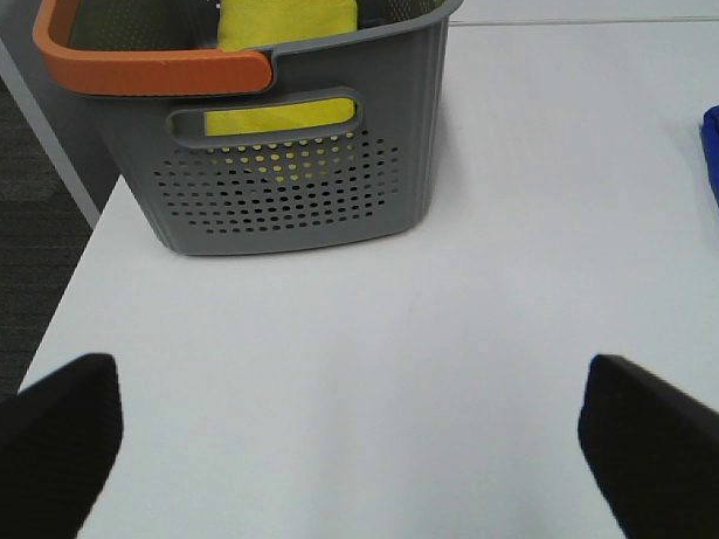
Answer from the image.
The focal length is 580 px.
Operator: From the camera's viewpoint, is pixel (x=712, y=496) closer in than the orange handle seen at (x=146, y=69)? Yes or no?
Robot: Yes
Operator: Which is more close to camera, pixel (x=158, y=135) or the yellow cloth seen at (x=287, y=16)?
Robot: Pixel (x=158, y=135)
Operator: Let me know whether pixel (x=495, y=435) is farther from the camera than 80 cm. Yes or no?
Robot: No
